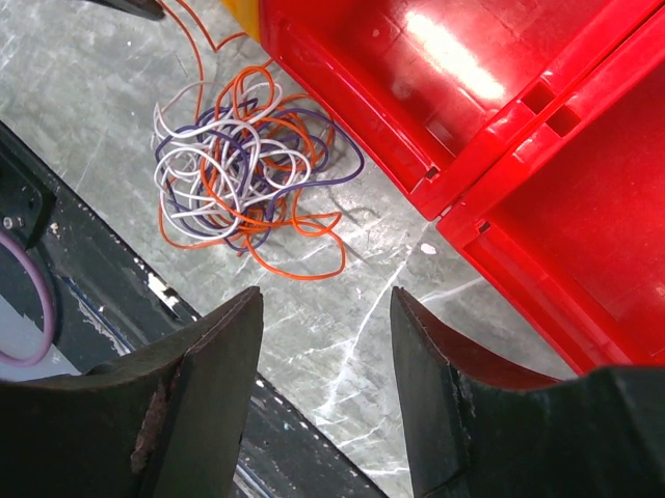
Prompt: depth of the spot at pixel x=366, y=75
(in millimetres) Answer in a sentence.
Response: From the viewpoint of this photo, the spot at pixel x=366, y=75 is 184 mm away.

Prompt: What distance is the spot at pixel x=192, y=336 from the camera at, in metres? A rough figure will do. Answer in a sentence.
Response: The distance from the camera to the spot at pixel x=192, y=336 is 0.10 m.

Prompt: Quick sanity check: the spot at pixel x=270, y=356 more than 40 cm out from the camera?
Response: no

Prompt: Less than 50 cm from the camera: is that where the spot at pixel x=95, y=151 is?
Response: yes

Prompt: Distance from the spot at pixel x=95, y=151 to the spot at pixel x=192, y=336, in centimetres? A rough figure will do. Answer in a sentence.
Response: The spot at pixel x=192, y=336 and the spot at pixel x=95, y=151 sit about 26 cm from each other.

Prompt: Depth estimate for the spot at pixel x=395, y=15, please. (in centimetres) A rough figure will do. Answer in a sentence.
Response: From the lens, the spot at pixel x=395, y=15 is about 20 cm away.

